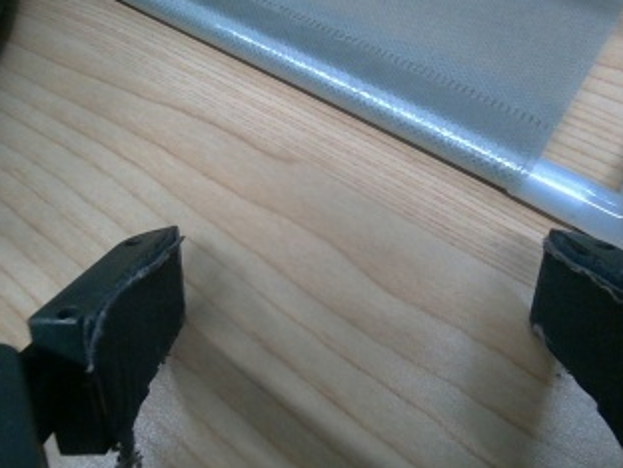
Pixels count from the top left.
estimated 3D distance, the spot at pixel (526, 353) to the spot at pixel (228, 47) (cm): 12.6
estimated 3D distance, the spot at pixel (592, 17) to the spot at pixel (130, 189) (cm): 16.0
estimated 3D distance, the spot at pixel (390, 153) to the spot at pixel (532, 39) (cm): 6.6
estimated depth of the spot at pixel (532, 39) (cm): 14.0
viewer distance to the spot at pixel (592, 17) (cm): 14.5
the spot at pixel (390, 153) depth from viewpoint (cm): 12.4
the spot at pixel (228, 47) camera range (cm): 14.3
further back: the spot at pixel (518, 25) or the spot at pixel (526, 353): spot at pixel (518, 25)
